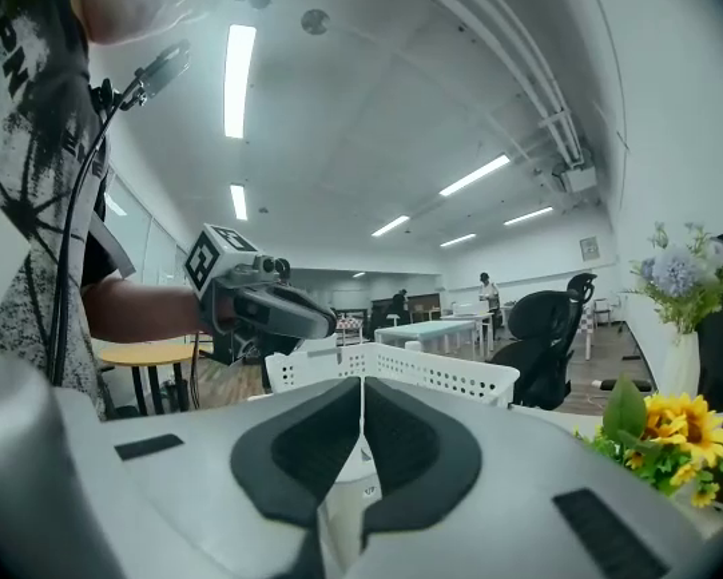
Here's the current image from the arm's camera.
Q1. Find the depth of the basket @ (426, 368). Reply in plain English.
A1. 0.34 meters from the camera.

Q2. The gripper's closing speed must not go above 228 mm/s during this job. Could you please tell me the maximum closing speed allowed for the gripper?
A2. The maximum closing speed allowed is 228 mm/s.

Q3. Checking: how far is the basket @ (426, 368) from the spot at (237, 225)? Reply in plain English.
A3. Around 5.96 meters.

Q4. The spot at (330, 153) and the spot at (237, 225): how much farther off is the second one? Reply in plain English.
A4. 1.72 meters.

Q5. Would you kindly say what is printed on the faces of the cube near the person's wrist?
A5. Black-and-white square markers

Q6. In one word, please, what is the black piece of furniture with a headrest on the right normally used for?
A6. Sitting

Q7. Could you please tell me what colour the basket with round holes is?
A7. The basket is white.

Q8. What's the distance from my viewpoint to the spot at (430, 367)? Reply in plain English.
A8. Looks like 0.34 meters.

